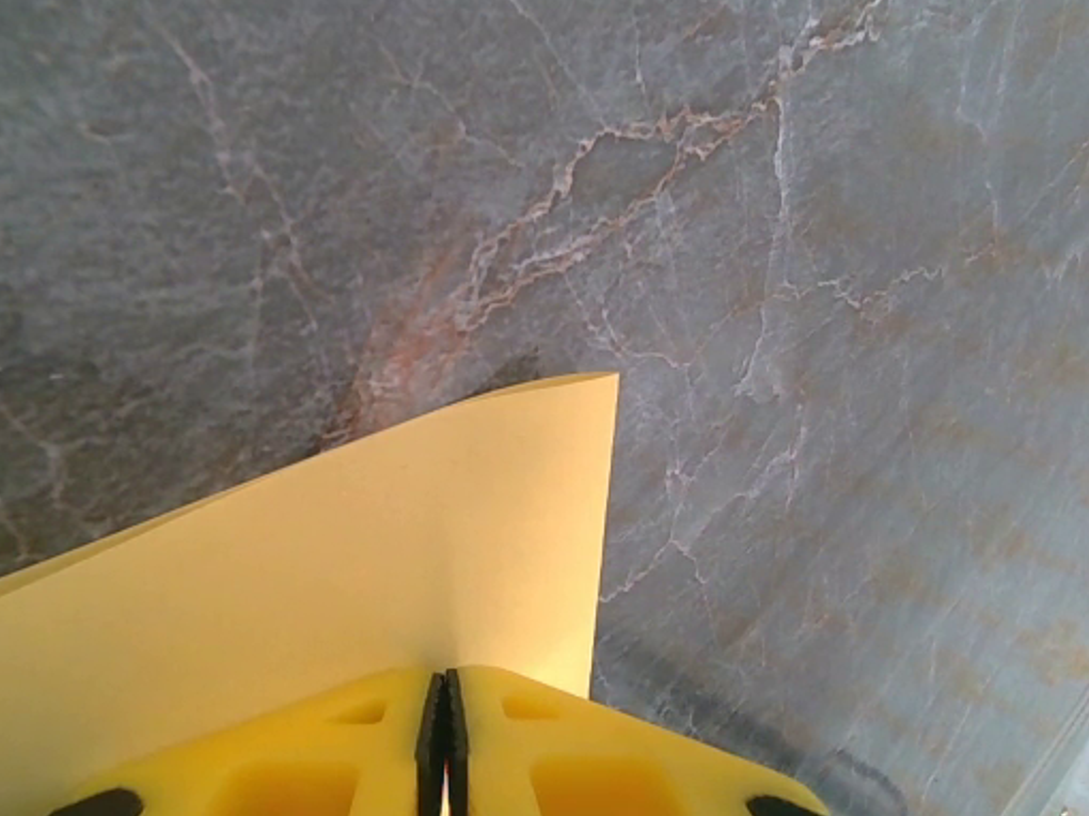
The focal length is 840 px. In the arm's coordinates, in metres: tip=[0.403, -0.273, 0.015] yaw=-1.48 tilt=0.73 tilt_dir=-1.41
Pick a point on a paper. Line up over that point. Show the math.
Paper: pixel (436, 539)
Where the gripper would land: (437, 699)
Error right in the picture ≈ 0.000 m
Error up in the picture ≈ 0.022 m
Picture right, in the arm's axes = (cos(yaw), sin(yaw)) = (cos(-1.48), sin(-1.48)) = (0.091, -0.996)
Picture up, in the arm's axes = (-sin(yaw), cos(yaw)) = (0.996, 0.091)
Move = error right × picture right + error up × picture up = 0.000 × (0.091, -0.996) + 0.022 × (0.996, 0.091) = (0.022, 0.002) m
New position = tip + move = (0.403, -0.273) + (0.022, 0.002) = (0.425, -0.271) m
Length of the move = √(0.022² + 0.002²) = 0.022 m
Lined up to begin with (within 0.02 m)? 0.022 ≥ 0.02, so no
